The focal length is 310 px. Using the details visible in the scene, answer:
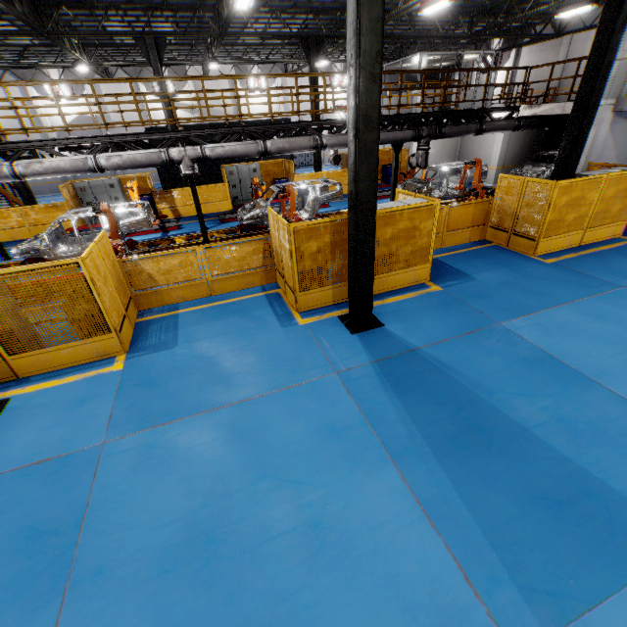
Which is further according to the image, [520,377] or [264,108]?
[264,108]

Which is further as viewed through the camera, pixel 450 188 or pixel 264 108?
pixel 264 108

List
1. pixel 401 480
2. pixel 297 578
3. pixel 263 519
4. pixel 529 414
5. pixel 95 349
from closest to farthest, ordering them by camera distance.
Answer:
pixel 297 578 → pixel 263 519 → pixel 401 480 → pixel 529 414 → pixel 95 349

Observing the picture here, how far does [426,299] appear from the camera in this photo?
8.18 meters

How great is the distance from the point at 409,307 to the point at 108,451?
6.77 m

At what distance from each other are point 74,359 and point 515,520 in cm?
816

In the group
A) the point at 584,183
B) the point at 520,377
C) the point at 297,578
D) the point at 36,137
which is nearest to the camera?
the point at 297,578

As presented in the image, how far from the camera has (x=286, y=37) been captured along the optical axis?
16516 millimetres

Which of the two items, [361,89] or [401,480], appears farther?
[361,89]

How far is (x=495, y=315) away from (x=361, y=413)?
439 centimetres

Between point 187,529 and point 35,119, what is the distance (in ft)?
117

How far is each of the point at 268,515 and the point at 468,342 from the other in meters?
5.01

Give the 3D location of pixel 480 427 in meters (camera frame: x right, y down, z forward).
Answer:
(2.54, 1.74, 4.77)

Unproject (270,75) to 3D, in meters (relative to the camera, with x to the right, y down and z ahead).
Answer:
(-1.37, -7.61, 10.05)

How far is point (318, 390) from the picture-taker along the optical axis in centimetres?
564

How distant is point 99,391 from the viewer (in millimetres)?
5980

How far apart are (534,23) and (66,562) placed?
3543cm

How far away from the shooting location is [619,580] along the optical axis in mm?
3150

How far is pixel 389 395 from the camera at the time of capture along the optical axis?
17.8 feet

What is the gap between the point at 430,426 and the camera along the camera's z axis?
15.9 ft

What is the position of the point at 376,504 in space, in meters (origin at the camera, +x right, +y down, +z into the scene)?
(0.79, 2.38, 3.92)

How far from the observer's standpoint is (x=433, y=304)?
7.95m

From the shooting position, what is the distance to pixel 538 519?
3.66 m
